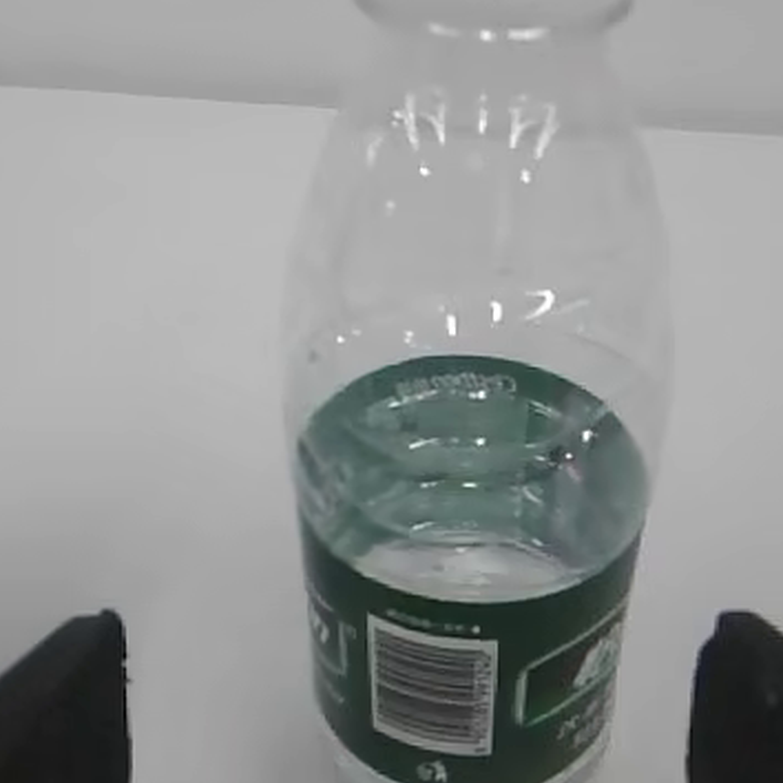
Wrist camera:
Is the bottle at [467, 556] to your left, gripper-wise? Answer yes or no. no
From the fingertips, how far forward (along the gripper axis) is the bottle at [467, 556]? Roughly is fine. It's 4 centimeters.
